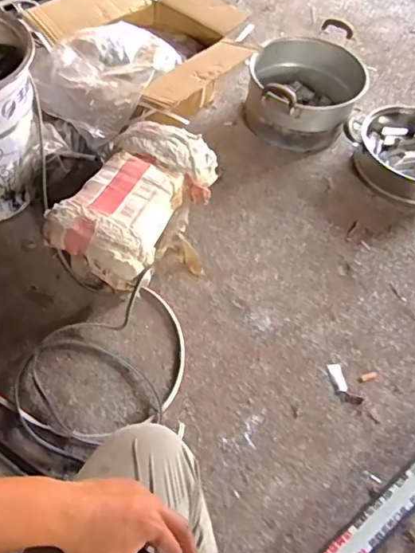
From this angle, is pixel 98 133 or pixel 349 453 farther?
pixel 98 133

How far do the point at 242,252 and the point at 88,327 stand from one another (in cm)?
37.9

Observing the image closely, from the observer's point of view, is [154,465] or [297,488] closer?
[154,465]

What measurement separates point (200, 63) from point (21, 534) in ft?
3.510

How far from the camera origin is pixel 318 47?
1418 mm

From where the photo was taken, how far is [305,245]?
121.2 centimetres

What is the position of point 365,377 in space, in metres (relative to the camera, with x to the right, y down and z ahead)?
(0.296, 0.189, 1.058)

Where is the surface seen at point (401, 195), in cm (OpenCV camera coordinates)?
(46.4, -19.9, 131.8)

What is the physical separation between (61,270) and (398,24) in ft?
4.848

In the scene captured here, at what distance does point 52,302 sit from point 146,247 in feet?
0.844

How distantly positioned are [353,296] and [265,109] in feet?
1.616

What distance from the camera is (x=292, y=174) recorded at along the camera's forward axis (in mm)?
1336

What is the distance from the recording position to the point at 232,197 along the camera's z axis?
1.255 metres

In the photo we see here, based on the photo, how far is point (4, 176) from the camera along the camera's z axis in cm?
104.0

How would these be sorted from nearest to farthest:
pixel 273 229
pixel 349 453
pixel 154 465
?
pixel 154 465
pixel 349 453
pixel 273 229

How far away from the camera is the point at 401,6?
1.904 m

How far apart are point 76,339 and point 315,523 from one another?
52.2 centimetres

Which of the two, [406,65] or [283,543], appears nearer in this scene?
[283,543]

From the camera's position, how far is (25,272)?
1053 mm

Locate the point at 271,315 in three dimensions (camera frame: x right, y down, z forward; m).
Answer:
(0.125, 0.077, 1.096)

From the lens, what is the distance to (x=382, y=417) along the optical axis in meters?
1.024

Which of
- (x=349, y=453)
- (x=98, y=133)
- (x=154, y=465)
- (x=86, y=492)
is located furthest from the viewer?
(x=98, y=133)

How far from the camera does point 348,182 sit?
134.3cm
